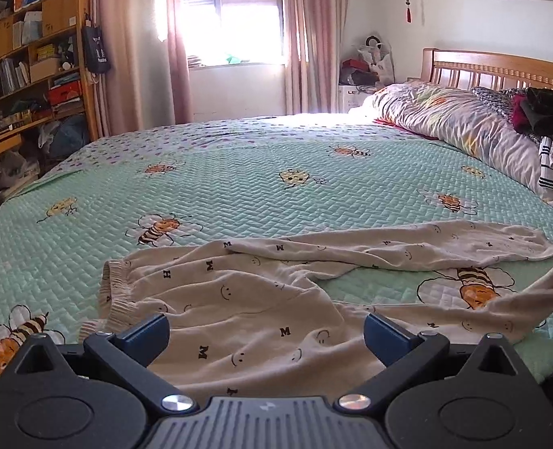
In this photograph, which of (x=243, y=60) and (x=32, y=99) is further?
(x=243, y=60)

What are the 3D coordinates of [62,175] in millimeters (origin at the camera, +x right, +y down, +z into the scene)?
(-712, -177, 817)

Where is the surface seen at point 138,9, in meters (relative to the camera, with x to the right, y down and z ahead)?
(-1.049, -1.706, 1.734)

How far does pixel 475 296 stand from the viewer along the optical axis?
1.003 ft

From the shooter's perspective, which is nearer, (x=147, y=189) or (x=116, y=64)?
(x=147, y=189)

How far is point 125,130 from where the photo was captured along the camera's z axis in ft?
6.747

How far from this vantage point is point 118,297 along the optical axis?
29.7 centimetres

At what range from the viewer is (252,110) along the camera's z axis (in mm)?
2441

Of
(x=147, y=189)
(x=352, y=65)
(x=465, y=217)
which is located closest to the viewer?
(x=465, y=217)

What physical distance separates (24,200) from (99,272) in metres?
0.589

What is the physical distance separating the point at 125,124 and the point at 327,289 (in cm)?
227.9

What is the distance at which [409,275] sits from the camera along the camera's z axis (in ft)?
1.145

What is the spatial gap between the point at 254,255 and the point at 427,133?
3.594 feet

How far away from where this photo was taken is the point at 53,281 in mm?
345

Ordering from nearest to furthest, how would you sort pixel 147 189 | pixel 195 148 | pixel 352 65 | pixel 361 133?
pixel 147 189 < pixel 195 148 < pixel 361 133 < pixel 352 65

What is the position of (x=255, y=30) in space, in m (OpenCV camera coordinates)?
(-0.194, -1.958, 2.595)

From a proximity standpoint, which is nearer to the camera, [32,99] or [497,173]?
[497,173]

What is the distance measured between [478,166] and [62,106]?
247.7 centimetres

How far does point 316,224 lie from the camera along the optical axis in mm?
475

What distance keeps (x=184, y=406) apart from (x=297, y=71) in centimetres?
260.8

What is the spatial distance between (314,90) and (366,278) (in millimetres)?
2357

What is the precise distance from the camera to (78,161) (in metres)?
1.032

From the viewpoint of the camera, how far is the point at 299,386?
8.29 inches
